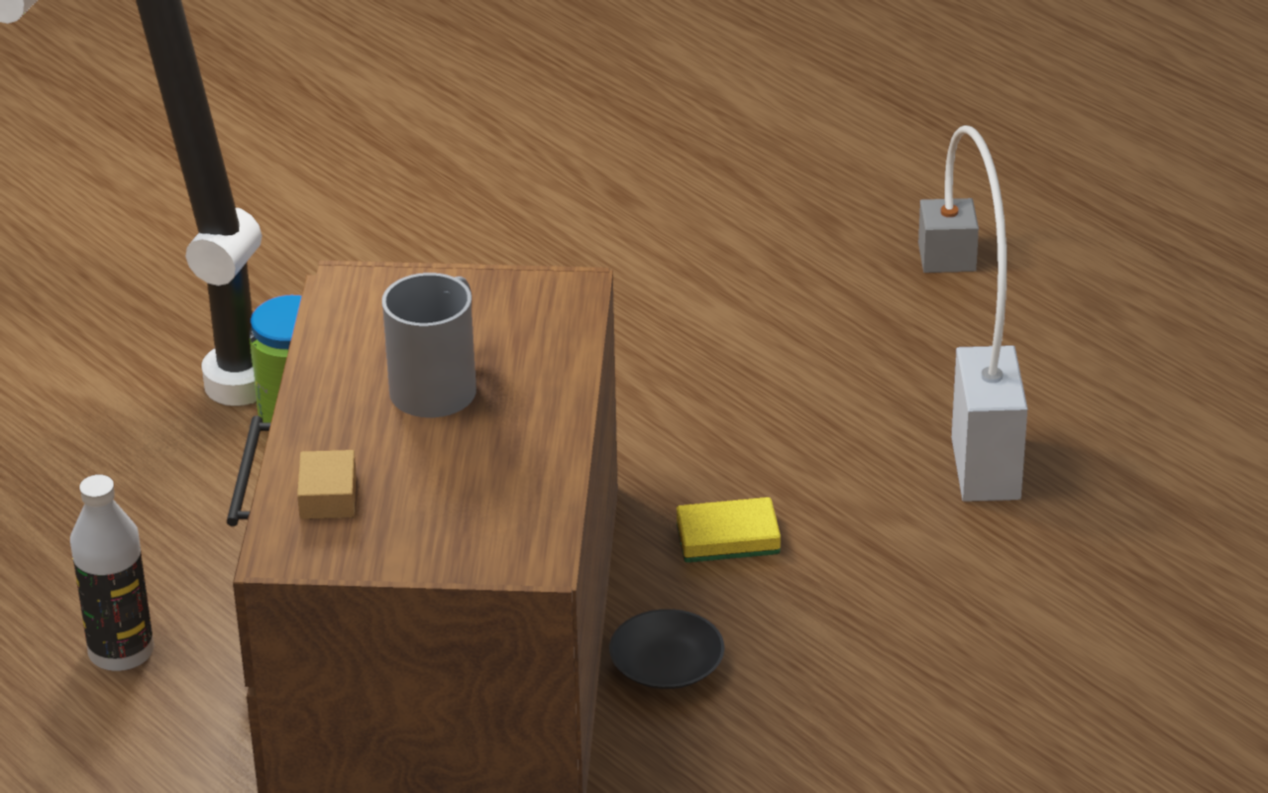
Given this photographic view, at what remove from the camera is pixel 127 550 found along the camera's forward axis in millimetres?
3037

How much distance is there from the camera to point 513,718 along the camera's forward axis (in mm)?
2875

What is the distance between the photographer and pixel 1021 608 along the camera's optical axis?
124.61 inches

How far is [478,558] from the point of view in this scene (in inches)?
110.93

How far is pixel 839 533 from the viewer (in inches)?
128.20

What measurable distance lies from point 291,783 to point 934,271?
103.5cm

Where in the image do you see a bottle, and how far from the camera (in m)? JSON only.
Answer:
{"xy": [110, 580], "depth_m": 3.045}

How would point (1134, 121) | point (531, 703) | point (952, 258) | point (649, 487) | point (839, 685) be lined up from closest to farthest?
point (531, 703), point (839, 685), point (649, 487), point (952, 258), point (1134, 121)

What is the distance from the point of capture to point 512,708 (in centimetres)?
286.8

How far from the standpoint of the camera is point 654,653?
3116mm

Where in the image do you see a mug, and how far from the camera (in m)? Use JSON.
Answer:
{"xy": [430, 344], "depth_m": 2.922}

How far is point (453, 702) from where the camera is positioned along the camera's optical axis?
2.868m

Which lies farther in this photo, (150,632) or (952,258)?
(952,258)

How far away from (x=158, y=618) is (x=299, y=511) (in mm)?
376

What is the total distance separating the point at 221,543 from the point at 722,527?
49.8 centimetres

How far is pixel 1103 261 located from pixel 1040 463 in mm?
366

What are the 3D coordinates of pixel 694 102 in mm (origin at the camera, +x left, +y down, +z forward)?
(-72, -347, 3880)

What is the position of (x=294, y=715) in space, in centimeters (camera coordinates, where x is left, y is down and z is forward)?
(29.9, 28.0, 288.9)

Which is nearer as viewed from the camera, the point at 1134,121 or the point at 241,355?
the point at 241,355
